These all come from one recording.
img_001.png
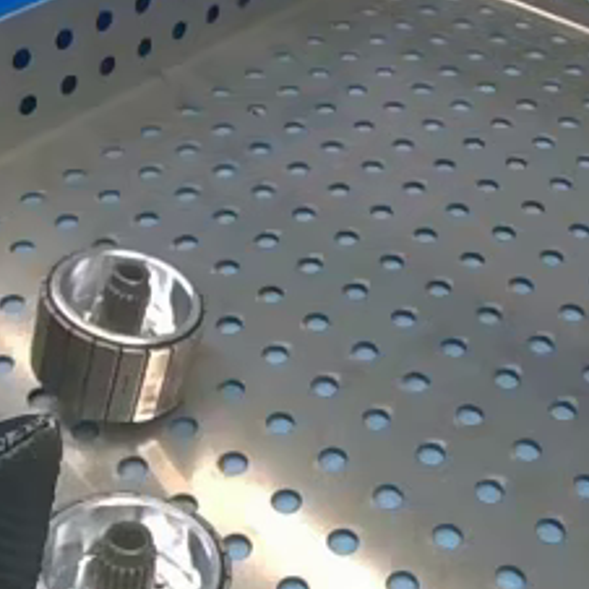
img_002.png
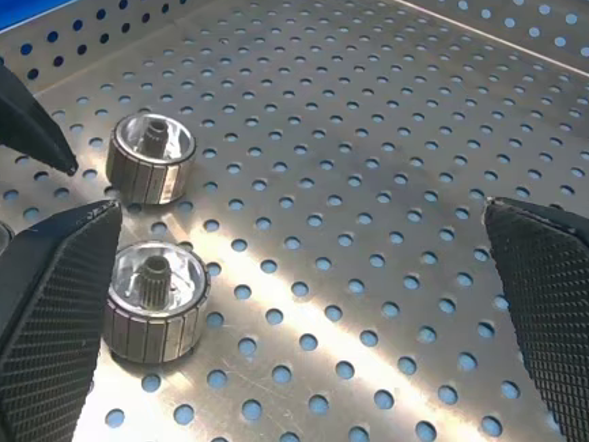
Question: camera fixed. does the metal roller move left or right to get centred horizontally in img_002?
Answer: Right

